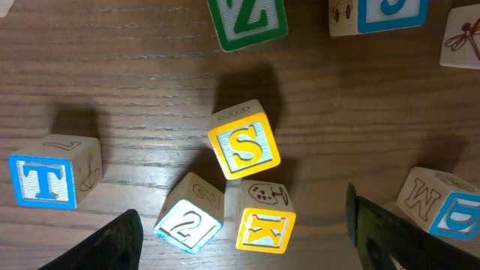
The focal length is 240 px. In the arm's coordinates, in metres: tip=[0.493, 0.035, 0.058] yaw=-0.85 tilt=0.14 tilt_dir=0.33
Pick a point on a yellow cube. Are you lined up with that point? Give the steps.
Yellow cube: at (241, 134)
Spot straight below the gripper: (234, 181)
Error right in the image ≈ 0.003 m
Error up in the image ≈ 0.026 m
Image right, in the arm's axes = (cos(yaw), sin(yaw)) = (cos(-0.85), sin(-0.85)) = (0.660, -0.751)
Image up, in the arm's axes = (-sin(yaw), cos(yaw)) = (0.751, 0.660)
Move = error right · image right + error up · image up = 0.003 · (0.660, -0.751) + 0.026 · (0.751, 0.660) = (0.022, 0.015) m
Target = tip + move = (0.493, 0.035) + (0.022, 0.015) = (0.515, 0.050) m
Length of the move = √(0.022² + 0.015²) = 0.027 m
Lined up (within 0.02 m)? 0.027 ≥ 0.02, so no
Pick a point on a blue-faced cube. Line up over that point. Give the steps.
Blue-faced cube: at (358, 16)
Spot straight below the gripper: (234, 181)
Error right in the image ≈ 0.053 m
Error up in the image ≈ 0.080 m
Image right, in the arm's axes = (cos(yaw), sin(yaw)) = (cos(-0.85), sin(-0.85)) = (0.660, -0.751)
Image up, in the arm's axes = (-sin(yaw), cos(yaw)) = (0.751, 0.660)
Move = error right · image right + error up · image up = 0.053 · (0.660, -0.751) + 0.080 · (0.751, 0.660) = (0.095, 0.013) m
Target = tip + move = (0.493, 0.035) + (0.095, 0.013) = (0.588, 0.048) m
Length of the move = √(0.095² + 0.013²) = 0.096 m
Already lined up (within 0.02 m)? 0.096 ≥ 0.02, so no
